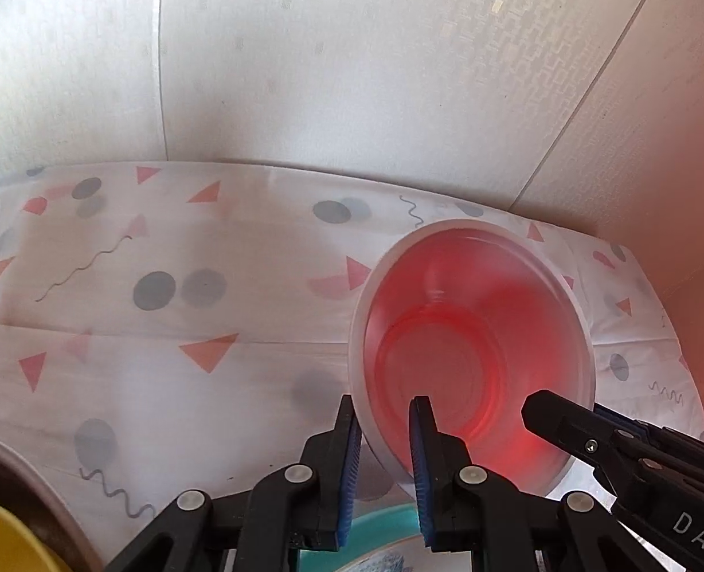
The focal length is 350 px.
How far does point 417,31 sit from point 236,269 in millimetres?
230

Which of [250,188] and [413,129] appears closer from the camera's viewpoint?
[250,188]

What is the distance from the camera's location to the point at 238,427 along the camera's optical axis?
170mm

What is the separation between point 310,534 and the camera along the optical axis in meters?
0.063

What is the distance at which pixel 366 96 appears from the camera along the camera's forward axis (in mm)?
274

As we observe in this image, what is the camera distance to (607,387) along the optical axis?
233 mm

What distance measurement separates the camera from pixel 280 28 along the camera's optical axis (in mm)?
213

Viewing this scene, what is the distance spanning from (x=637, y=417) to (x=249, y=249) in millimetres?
354

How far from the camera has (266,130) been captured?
0.950ft

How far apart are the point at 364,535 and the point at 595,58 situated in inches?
16.75

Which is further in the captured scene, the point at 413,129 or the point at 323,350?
the point at 413,129

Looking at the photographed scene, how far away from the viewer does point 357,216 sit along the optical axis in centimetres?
28.3

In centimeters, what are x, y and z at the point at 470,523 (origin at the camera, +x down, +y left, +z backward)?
(5.2, -2.5, -6.1)

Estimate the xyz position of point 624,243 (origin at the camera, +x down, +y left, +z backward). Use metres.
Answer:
(-0.084, -0.460, -0.466)

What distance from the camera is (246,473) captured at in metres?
0.157

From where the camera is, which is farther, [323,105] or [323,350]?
[323,105]

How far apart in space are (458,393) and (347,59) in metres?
0.257

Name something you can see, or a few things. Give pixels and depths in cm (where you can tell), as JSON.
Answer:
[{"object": "translucent red bowl", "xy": [473, 337], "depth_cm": 17.4}, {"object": "metal bowl", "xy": [14, 469]}]
